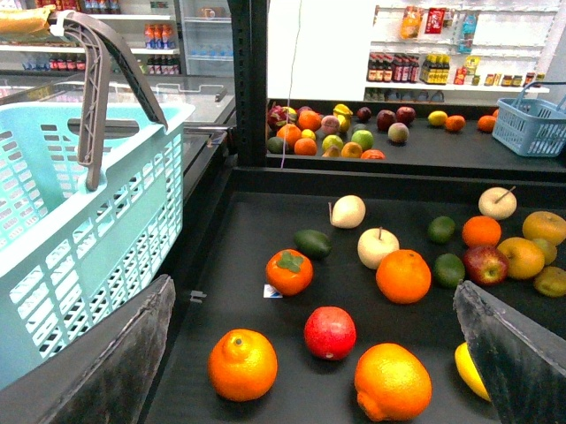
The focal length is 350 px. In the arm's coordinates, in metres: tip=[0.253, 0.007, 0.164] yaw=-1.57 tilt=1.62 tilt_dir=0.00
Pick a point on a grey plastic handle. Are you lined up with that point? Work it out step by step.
Grey plastic handle: at (93, 98)
Where the gripper would land if lowered straight down: below the picture
Offset right in the picture ~ -0.159 m
Offset up in the picture ~ 0.211 m
Picture right, in the arm's axes = (cos(yaw), sin(yaw)) = (cos(-1.57), sin(-1.57)) = (0.001, -1.000)
Picture up, in the arm's axes = (-sin(yaw), cos(yaw)) = (1.000, 0.001)
Move = offset right * picture right + offset up * picture up = -0.159 * (0.001, -1.000) + 0.211 * (1.000, 0.001) = (0.211, 0.159) m
New position = tip + move = (0.253, 0.007) + (0.211, 0.159) = (0.464, 0.166) m
Length of the move = sqrt(0.211**2 + 0.159**2) = 0.264 m
Lined up (within 0.02 m)? 0.264 >= 0.02, so no
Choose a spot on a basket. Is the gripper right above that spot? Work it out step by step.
Basket: at (107, 230)
Where the gripper would land if lowered straight down: below the picture
Offset right in the picture ~ -0.174 m
Offset up in the picture ~ 0.216 m
Picture right, in the arm's axes = (cos(yaw), sin(yaw)) = (cos(-1.57), sin(-1.57)) = (0.001, -1.000)
Picture up, in the arm's axes = (-sin(yaw), cos(yaw)) = (1.000, 0.001)
Move = offset right * picture right + offset up * picture up = -0.174 * (0.001, -1.000) + 0.216 * (1.000, 0.001) = (0.216, 0.174) m
New position = tip + move = (0.253, 0.007) + (0.216, 0.174) = (0.469, 0.181) m
Length of the move = sqrt(0.216**2 + 0.174**2) = 0.277 m
Lined up (within 0.02 m)? 0.277 >= 0.02, so no
